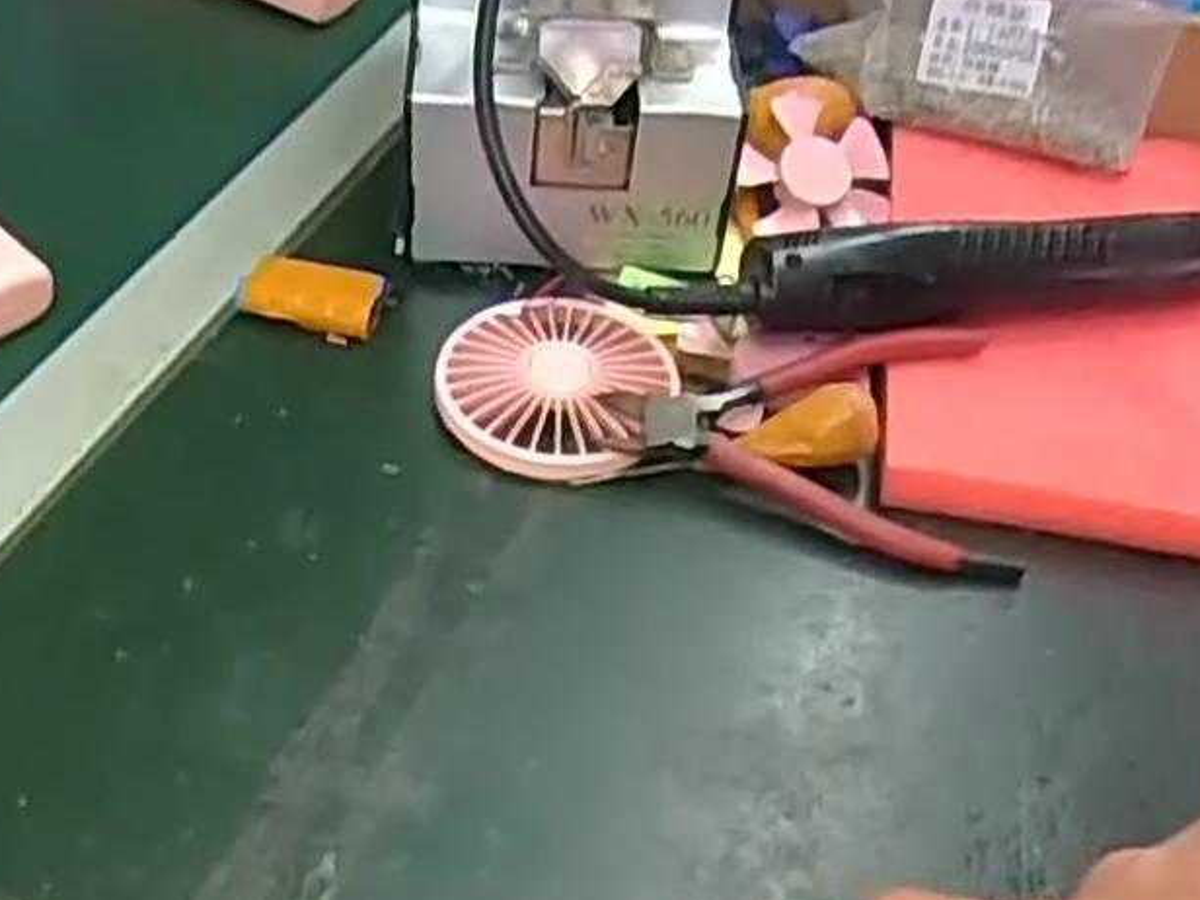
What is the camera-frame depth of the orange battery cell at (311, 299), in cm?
52.9
